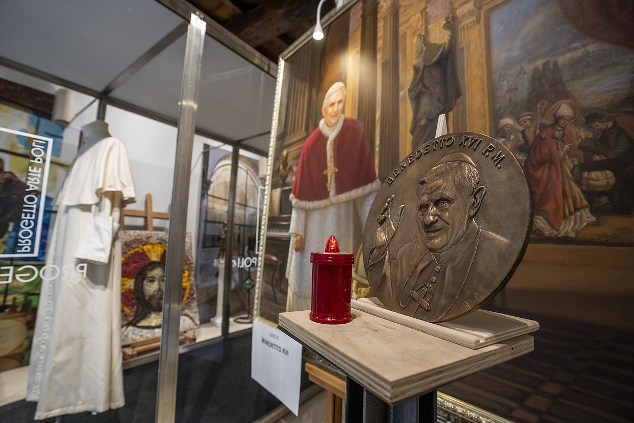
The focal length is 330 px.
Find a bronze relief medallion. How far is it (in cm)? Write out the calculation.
Location: (447, 227)
Opposite edges: (399, 311), (496, 141)
Apparent span = √((496 − 399)² + (311 − 141)²) = 196 px
Real span ≈ 28.8 cm
Depth = focal length × real span ÷ apparent span = 330 × 28.8 ÷ 196 = 48.5 cm
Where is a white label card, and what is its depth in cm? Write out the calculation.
Location: (276, 364)
Opposite edges: (256, 319), (297, 415)
Apparent span = √((297 − 256)² + (415 − 319)²) = 104 px
Real span ≈ 35.3 cm
Depth = focal length × real span ÷ apparent span = 330 × 35.3 ÷ 104 = 112.0 cm
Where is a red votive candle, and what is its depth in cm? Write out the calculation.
Location: (331, 284)
Opposite edges: (330, 324), (332, 235)
Apparent span = √((332 − 330)² + (324 − 235)²) = 89 px
Real span ≈ 13.9 cm
Depth = focal length × real span ÷ apparent span = 330 × 13.9 ÷ 89 = 51.5 cm
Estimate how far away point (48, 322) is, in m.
0.99
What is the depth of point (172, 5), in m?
1.14
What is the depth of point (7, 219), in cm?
89.0
